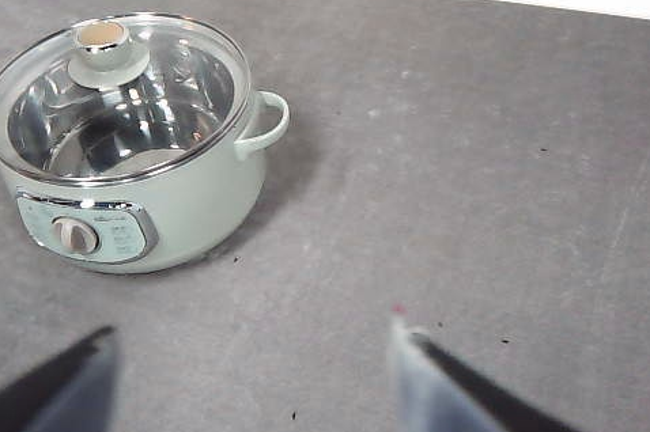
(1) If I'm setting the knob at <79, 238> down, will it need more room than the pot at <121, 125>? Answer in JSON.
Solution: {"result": "no"}
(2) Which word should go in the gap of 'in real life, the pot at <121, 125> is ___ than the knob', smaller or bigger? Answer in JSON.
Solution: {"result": "bigger"}
